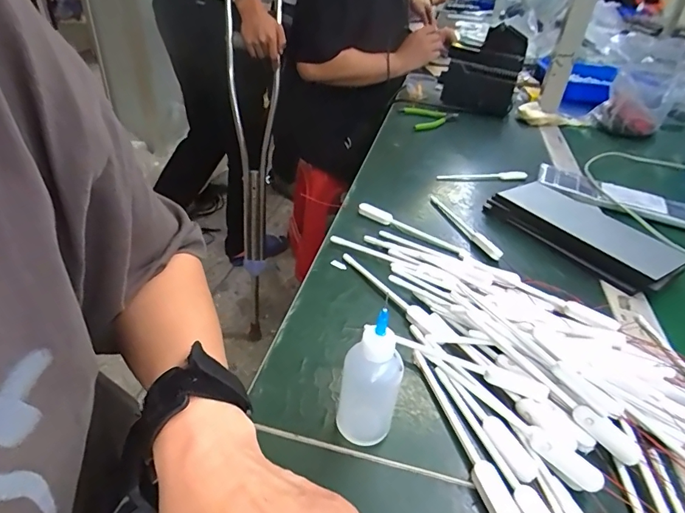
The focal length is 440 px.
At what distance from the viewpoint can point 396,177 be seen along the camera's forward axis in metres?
0.716

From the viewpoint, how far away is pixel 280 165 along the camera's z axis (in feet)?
5.853

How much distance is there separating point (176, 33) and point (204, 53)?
4.03 inches

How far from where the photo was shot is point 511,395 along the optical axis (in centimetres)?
32.8

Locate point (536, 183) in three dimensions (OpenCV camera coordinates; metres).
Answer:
(0.266, -0.099, 0.600)

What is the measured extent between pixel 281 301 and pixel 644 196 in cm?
108.5

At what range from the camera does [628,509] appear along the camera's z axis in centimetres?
26.7

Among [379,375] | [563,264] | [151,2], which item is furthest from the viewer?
[151,2]

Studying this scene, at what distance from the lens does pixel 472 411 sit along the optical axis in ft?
1.044

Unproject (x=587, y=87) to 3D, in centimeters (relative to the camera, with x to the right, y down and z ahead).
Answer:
(61.2, -42.2, 109.6)

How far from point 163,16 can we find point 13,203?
1181 millimetres

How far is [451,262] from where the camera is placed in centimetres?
45.5

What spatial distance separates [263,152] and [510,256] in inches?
31.54

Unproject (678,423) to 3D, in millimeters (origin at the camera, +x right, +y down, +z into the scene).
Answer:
(235, 117, 307)

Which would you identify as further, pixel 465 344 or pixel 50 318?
pixel 465 344

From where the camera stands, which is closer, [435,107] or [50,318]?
[50,318]

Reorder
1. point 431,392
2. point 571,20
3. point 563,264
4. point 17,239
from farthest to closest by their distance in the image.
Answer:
1. point 571,20
2. point 563,264
3. point 431,392
4. point 17,239

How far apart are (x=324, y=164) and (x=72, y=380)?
3.800 ft

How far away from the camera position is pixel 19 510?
0.197 meters

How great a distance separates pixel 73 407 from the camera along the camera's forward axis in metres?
0.227

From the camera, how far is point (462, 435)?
305 mm

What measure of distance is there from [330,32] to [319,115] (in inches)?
9.76

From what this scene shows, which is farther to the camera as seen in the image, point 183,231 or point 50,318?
point 183,231
